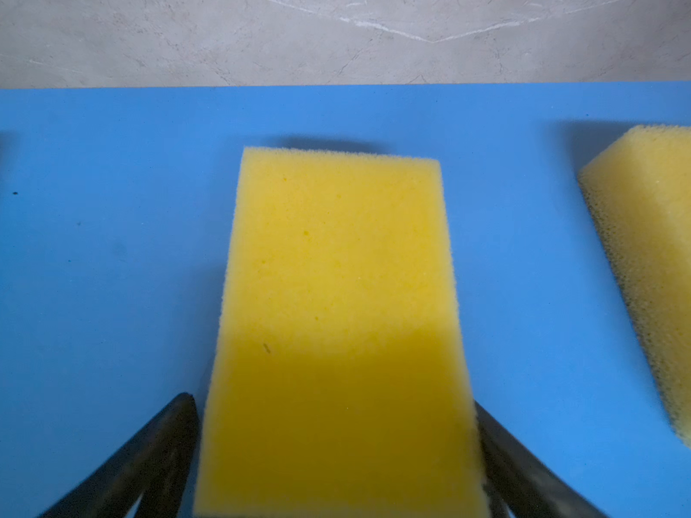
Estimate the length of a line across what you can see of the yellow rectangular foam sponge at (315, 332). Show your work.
True size ≈ 6.8 cm
Edges: (218, 332), (459, 333)
Apparent size = √((459 - 218)² + (333 - 332)²) = 241 px
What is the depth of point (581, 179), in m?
0.139
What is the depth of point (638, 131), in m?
0.117
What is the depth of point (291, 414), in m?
0.073
